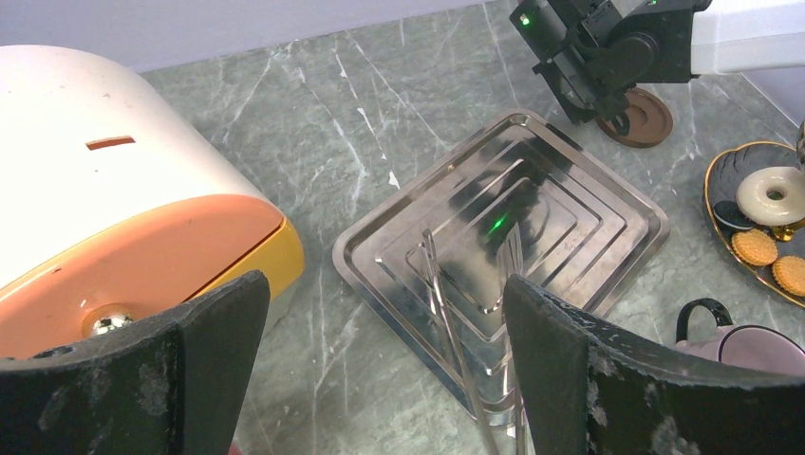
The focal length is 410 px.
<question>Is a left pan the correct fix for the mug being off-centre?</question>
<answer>no</answer>
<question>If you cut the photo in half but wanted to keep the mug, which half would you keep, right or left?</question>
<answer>right</answer>
